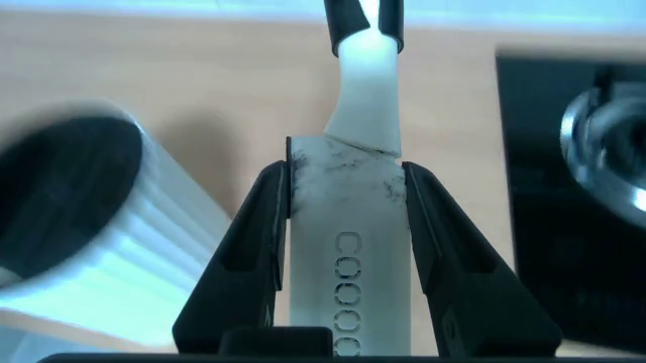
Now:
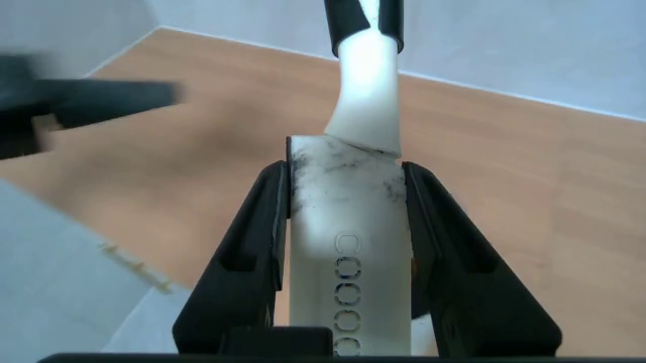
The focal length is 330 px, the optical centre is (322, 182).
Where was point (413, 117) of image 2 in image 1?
[227, 65]
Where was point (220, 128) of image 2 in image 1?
[7, 117]
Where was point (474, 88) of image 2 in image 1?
[285, 23]
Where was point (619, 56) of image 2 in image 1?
out of view
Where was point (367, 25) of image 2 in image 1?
moved
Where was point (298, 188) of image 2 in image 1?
moved
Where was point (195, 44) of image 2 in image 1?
out of view
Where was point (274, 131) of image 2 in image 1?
[74, 109]
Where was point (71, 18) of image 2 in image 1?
out of view
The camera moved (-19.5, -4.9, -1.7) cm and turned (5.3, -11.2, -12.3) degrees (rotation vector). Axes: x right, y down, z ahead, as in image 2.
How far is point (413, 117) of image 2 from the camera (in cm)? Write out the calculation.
Same point in image 1: (227, 65)
Lens distortion: small
With the camera's turn undone = (227, 65) rotated by (-5.3, 11.2, 12.3) degrees = (317, 91)
Shift in x = 317 - 413 = -96 px
Pixels from centre = 317 - 322 = -5 px
Depth = (focal length * move right - pixels from centre * move ahead) / shift = (330 * (-19.5) - (-5) * (-1.7)) / (-96) = (-6435 - 8.5) / (-96) = -6443.5 / (-96) = 67.1 cm
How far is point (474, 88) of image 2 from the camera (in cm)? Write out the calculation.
Same point in image 1: (285, 23)
Lens distortion: small
With the camera's turn undone = (285, 23) rotated by (-5.3, 11.2, 12.3) degrees = (380, 61)
Shift in x = 380 - 474 = -94 px
Pixels from centre = 380 - 322 = 58 px
Depth = (focal length * move right - pixels from centre * move ahead) / shift = (330 * (-19.5) - 58 * (-1.7)) / (-94) = (-6435 - (-98.6)) / (-94) = -6336.4 / (-94) = 67.4 cm
